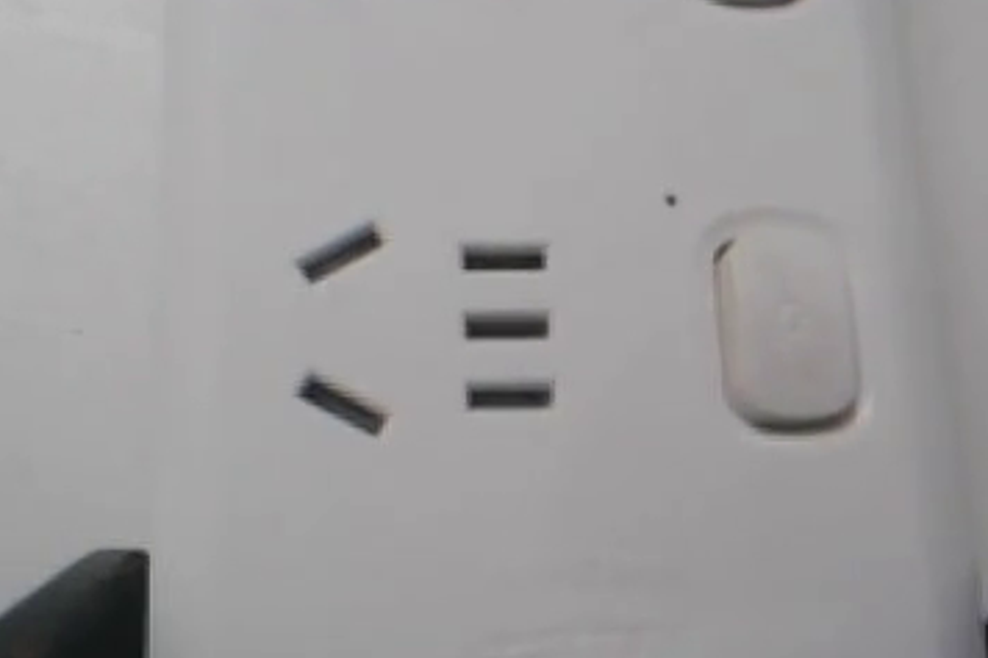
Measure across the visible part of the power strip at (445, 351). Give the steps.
Real size ≈ 7.0 cm
Edges: (170, 351), (942, 351)
Apparent size = 942 - 170 = 772 px
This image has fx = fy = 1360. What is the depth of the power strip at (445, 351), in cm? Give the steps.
Depth = focal length * real size / apparent size = 1360 * 7.0 / 772 = 12.3 cm
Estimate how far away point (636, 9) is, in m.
0.133
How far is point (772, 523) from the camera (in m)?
0.119
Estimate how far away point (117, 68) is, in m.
0.150
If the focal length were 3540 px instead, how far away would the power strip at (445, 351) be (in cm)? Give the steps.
Depth = focal length * real size / apparent size = 3540 * 7.0 / 772 = 32.1 cm
